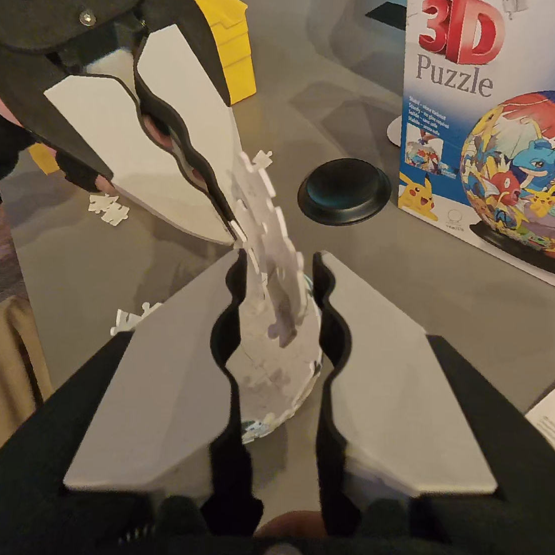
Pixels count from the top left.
Could you estimate how far the spot at <37, 465> is from the camera in millimeters?
Maybe 64 millimetres.
Work out how far the spot at <439, 276> is from the camera's viewpoint. Report lengths in millimeters.
Somewhere near 325 millimetres.
Tell me which of the spot at <219, 502> and the spot at <284, 182> sits nearer to the lens.
The spot at <219, 502> is nearer.
